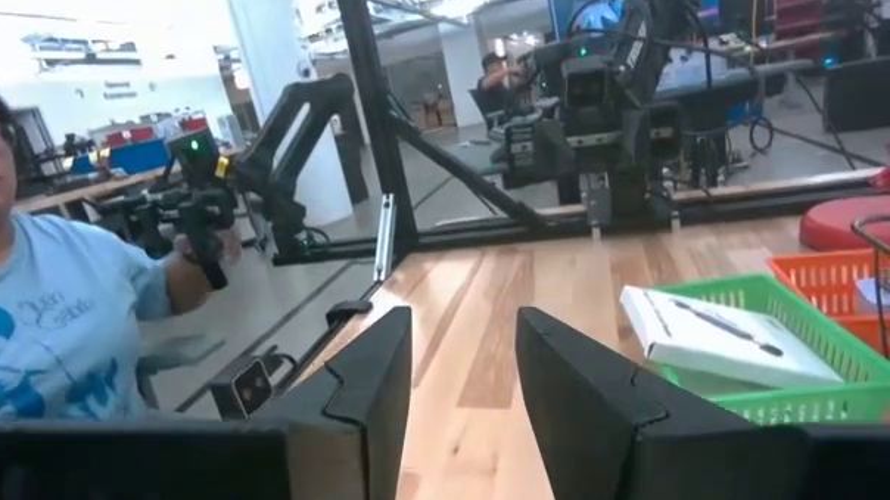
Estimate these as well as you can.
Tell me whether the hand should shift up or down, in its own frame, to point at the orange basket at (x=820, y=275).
The gripper should go down.
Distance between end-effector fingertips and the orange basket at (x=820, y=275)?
That's about 44.3 centimeters.
